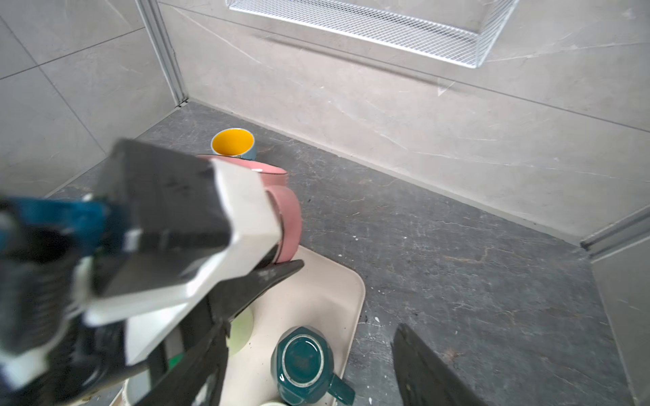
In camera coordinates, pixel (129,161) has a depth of 55 millimeters.
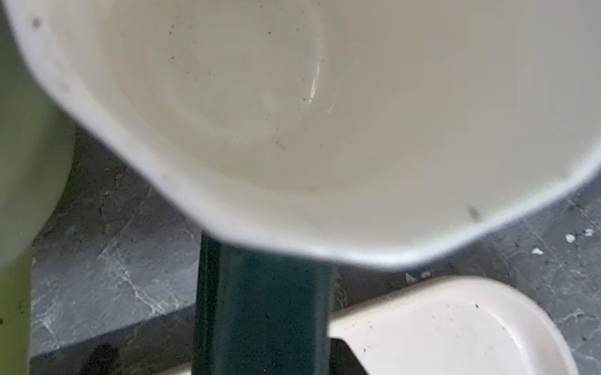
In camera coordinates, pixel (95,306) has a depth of 150 millimeters.
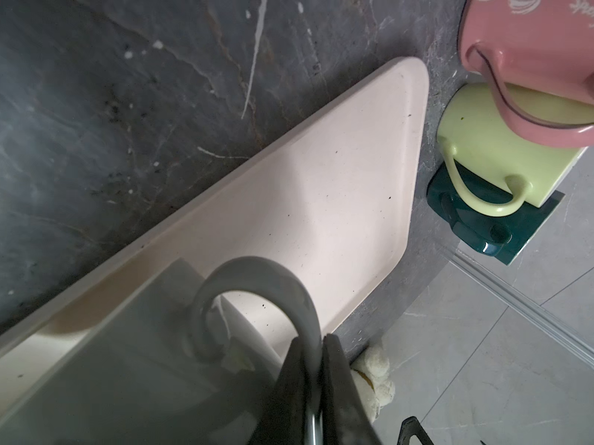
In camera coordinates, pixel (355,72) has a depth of 139 millimeters.
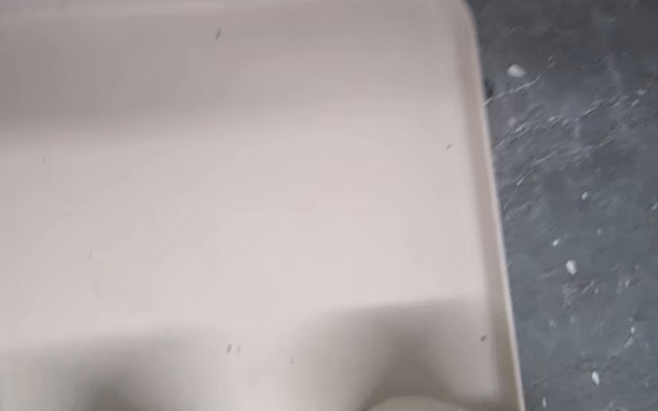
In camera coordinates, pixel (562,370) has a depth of 351 millimeters.
